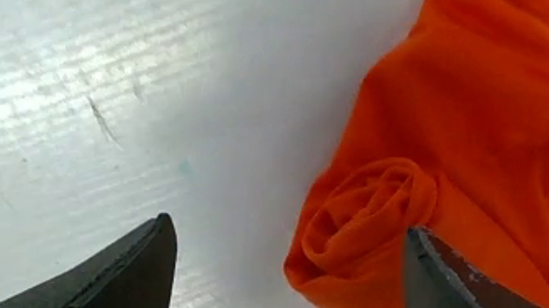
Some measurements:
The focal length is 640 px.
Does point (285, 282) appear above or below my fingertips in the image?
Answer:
Below.
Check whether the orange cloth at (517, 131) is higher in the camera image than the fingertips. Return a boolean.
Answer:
True.
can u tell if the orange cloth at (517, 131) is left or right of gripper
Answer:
Right.
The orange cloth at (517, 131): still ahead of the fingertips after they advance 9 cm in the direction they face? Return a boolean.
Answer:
False
